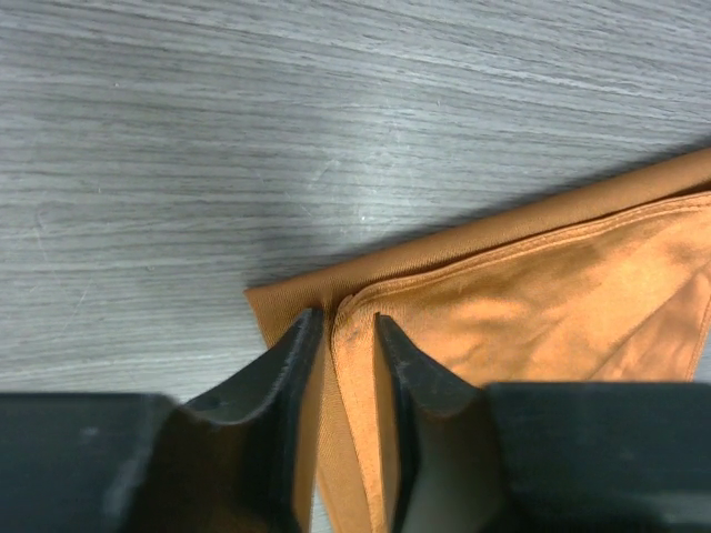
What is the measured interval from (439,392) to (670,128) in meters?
0.171

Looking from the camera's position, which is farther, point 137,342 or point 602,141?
point 602,141

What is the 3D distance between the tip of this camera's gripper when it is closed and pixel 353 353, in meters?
0.025

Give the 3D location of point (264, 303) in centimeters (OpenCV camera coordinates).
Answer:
(-3.1, 1.2, 15.0)

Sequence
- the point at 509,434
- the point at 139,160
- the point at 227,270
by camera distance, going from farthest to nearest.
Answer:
the point at 227,270 > the point at 139,160 > the point at 509,434

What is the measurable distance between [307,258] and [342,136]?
0.042m

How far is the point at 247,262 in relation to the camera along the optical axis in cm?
14.3

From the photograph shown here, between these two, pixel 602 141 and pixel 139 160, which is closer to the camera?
pixel 139 160

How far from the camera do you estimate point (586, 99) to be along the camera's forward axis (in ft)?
0.517

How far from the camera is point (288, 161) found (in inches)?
5.22

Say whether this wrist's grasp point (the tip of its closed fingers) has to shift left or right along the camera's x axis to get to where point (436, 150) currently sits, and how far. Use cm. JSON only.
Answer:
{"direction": "right", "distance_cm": 3.0}

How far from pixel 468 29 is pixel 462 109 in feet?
0.077

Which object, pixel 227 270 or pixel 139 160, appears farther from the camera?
pixel 227 270

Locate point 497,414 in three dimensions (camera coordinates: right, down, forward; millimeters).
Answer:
(11, 11, 33)

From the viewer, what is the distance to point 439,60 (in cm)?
13.4

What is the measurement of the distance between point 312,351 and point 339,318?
0.173 feet

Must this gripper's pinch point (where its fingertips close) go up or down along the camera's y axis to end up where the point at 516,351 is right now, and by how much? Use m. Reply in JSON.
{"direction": "down", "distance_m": 0.020}

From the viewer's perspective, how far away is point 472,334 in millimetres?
187

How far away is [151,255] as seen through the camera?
0.432ft

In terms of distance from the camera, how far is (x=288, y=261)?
0.485 feet

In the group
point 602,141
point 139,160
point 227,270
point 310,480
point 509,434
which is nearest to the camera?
point 509,434

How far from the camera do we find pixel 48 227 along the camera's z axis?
0.390 ft

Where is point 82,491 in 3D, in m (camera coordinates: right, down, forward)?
(-0.019, 0.015, 0.029)

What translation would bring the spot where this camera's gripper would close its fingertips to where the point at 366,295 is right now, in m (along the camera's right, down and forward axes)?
(0.007, -0.008, 0.009)

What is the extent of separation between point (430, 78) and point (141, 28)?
81 millimetres

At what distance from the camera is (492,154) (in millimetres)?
155

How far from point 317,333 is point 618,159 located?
0.143 metres
